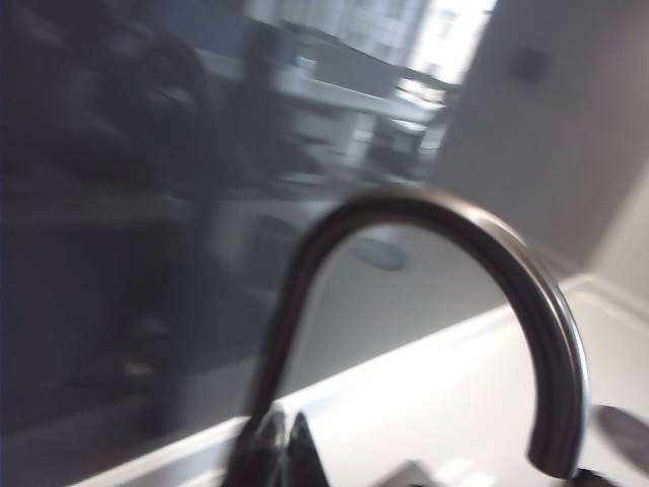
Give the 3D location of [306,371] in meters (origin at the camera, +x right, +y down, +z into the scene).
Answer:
(-0.033, 0.156, 0.566)

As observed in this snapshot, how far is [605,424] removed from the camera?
0.803 metres

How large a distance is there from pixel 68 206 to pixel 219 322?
0.180 metres

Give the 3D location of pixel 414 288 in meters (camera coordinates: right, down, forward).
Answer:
(0.115, 0.062, 0.655)

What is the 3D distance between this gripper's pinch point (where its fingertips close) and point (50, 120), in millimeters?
222

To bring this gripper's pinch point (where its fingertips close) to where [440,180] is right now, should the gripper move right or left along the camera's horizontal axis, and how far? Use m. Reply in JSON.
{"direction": "right", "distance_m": 0.140}

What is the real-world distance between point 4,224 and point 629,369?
116.1cm

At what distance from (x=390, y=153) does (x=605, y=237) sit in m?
1.036

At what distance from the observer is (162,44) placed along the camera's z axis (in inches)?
10.06

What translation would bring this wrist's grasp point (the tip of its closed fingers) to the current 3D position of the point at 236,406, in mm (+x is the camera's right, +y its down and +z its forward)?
(-96, 138, 407)

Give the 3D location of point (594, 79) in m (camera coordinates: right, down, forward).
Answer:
(0.408, -0.258, 0.722)

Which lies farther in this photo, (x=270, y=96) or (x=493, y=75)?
(x=493, y=75)

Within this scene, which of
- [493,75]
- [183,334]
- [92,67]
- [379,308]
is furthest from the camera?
[379,308]

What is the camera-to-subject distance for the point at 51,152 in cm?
24.5

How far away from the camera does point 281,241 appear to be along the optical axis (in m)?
0.416

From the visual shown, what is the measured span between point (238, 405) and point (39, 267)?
0.948 ft

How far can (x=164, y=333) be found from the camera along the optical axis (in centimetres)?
37.5

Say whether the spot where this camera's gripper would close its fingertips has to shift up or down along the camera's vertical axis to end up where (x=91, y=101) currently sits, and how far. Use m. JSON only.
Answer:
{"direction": "up", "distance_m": 0.114}

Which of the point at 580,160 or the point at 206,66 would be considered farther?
the point at 580,160

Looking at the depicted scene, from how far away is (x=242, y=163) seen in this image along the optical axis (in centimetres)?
34.0

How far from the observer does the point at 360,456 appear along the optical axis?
1.889 ft

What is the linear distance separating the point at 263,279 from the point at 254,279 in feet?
0.038

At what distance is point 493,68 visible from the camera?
51.0cm

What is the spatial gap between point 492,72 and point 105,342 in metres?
0.466

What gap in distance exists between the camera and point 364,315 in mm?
596

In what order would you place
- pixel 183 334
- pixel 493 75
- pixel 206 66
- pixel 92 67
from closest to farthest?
1. pixel 92 67
2. pixel 206 66
3. pixel 183 334
4. pixel 493 75

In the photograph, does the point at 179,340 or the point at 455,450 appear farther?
the point at 455,450
